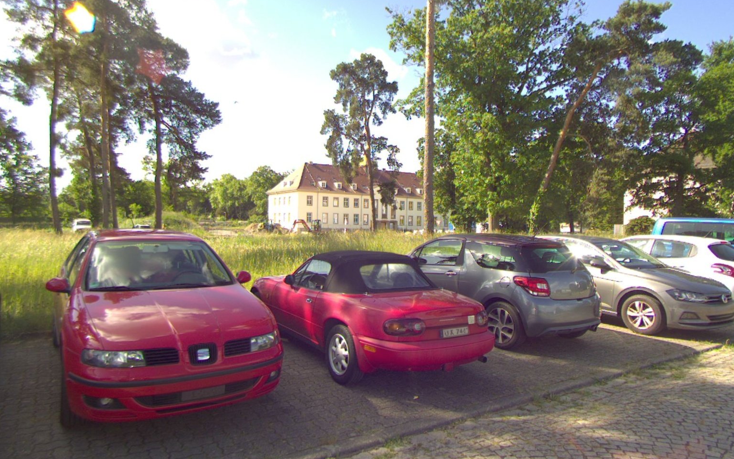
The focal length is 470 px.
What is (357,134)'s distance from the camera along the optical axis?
57.7m

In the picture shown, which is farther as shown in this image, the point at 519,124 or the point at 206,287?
the point at 519,124

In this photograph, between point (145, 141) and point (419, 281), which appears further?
point (145, 141)

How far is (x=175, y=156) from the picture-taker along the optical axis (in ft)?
154

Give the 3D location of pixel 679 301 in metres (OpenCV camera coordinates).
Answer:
(4.63, 1.03, 7.33)

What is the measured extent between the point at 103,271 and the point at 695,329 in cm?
864

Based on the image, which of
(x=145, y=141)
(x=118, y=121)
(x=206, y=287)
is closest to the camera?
(x=206, y=287)

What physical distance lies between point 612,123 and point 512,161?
27.5ft

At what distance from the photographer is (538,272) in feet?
20.3

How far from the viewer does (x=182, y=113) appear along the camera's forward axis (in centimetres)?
4672

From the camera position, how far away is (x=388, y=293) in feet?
15.1

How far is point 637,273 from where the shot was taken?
7.80 meters

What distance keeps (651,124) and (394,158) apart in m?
26.4

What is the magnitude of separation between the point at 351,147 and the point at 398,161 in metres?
5.85

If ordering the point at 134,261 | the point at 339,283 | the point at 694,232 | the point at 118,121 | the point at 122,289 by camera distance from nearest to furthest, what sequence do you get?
1. the point at 122,289
2. the point at 339,283
3. the point at 134,261
4. the point at 694,232
5. the point at 118,121

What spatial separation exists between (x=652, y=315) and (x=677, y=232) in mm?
3684

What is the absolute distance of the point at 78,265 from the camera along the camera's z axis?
4.07m

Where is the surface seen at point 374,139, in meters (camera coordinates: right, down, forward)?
(0.85, -10.43, 56.99)

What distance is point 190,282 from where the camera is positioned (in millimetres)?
4294

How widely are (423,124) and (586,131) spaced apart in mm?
26405

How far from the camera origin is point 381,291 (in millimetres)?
4816

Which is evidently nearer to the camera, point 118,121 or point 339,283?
point 339,283

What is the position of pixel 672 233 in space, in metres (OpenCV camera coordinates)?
(6.38, 0.09, 10.27)
